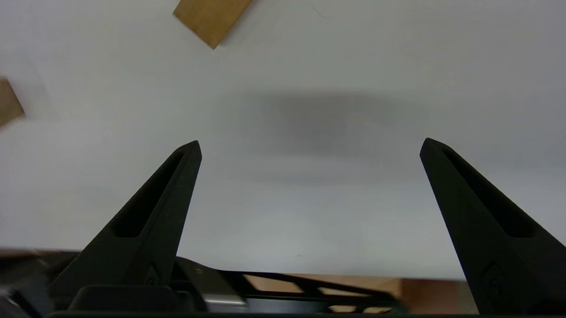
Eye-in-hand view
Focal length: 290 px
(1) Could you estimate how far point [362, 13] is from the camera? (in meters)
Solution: 0.216 meters
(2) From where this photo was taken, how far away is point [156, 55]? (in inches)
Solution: 9.2 inches
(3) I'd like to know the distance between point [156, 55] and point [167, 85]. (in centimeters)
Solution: 2.6 centimeters
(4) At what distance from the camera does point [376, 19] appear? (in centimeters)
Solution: 21.8 centimeters
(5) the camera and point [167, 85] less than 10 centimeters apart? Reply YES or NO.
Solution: NO
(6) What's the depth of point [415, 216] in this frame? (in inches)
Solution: 12.7 inches
